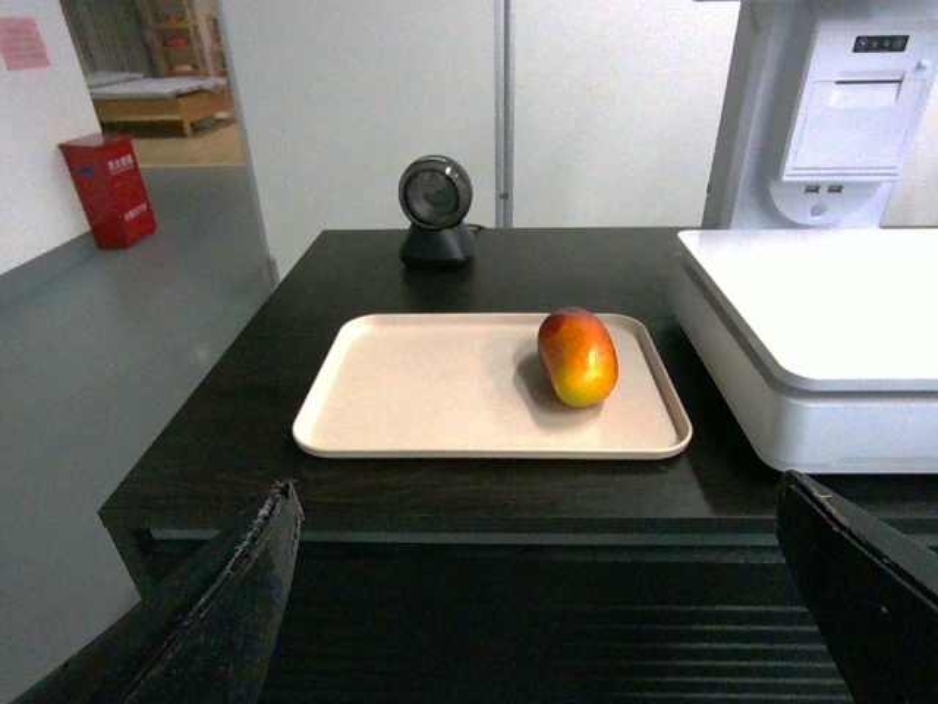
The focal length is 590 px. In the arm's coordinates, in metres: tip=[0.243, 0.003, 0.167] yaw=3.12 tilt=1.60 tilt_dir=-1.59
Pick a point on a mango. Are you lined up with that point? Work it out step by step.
Mango: at (576, 355)
Where the gripper would land if lowered straight down: below the image
Offset right in the image: about 0.070 m
Offset up in the image: about 0.331 m
Image right, in the arm's axes = (cos(yaw), sin(yaw)) = (cos(3.12), sin(3.12)) = (-1.000, 0.022)
Image up, in the arm's axes = (-sin(yaw), cos(yaw)) = (-0.022, -1.000)
Move = offset right * image right + offset up * image up = 0.070 * (-1.000, 0.022) + 0.331 * (-0.022, -1.000) = (-0.077, -0.329) m
Goal = tip + move = (0.243, 0.003) + (-0.077, -0.329) = (0.166, -0.326) m
Length of the move = sqrt((-0.077)^2 + (-0.329)^2) = 0.338 m
Lined up (within 0.02 m)? 0.338 >= 0.02, so no
